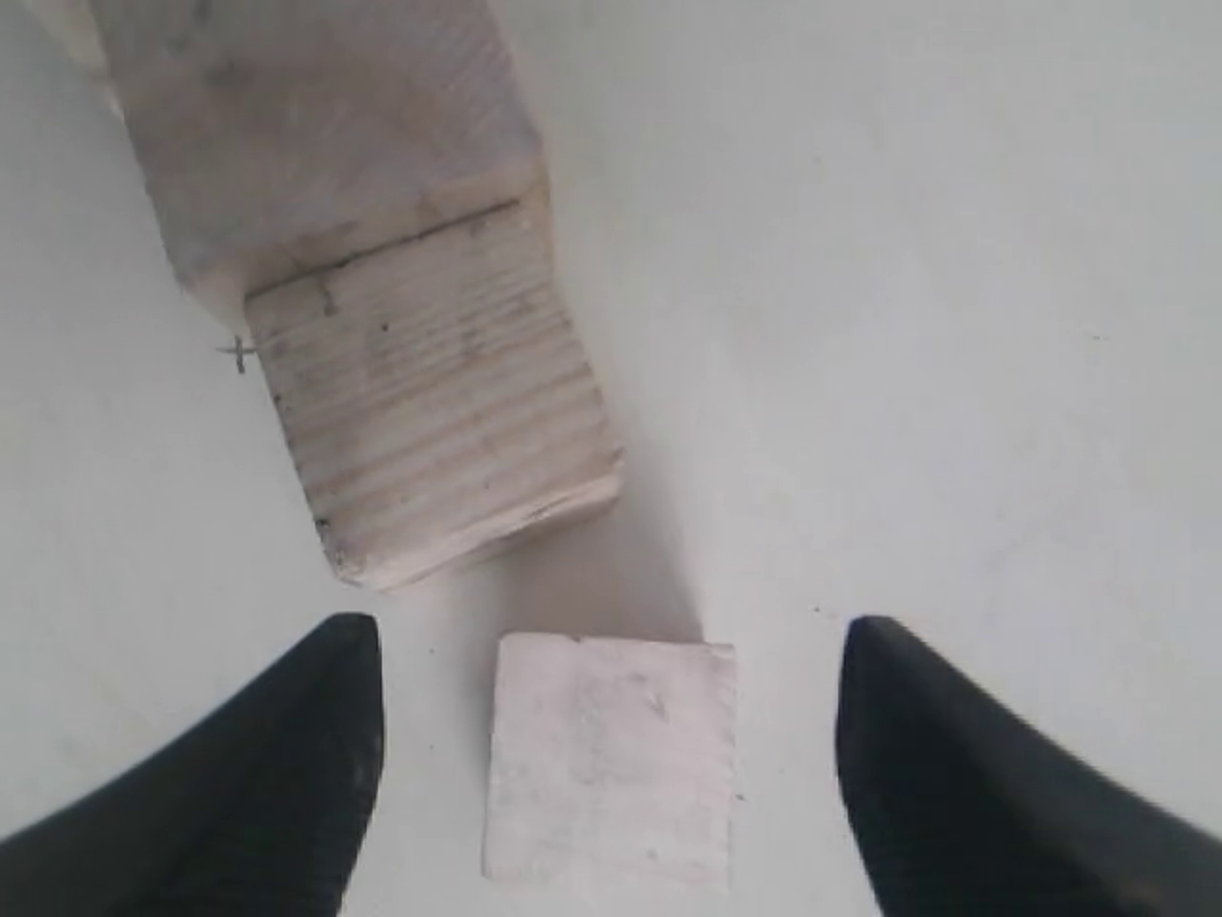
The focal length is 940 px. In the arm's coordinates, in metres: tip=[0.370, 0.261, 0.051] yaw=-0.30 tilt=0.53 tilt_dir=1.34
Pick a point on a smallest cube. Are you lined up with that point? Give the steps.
Smallest cube: at (611, 784)
Where the gripper would land: (608, 654)
Error right in the picture ≈ 0.001 m
Error up in the picture ≈ -0.020 m
Picture right, in the arm's axes = (cos(yaw), sin(yaw)) = (cos(-0.30), sin(-0.30)) = (0.955, -0.296)
Picture up, in the arm's axes = (-sin(yaw), cos(yaw)) = (0.296, 0.955)
Move = error right × picture right + error up × picture up = 0.001 × (0.955, -0.296) + (-0.020) × (0.296, 0.955) = (-0.005, -0.019) m
Goal = tip + move = (0.370, 0.261) + (-0.005, -0.019) = (0.365, 0.242) m
Distance to move = √((-0.005)² + (-0.019)²) = 0.01965 m
Lined up (within 0.02 m)? 0.01965 < 0.02, so yes
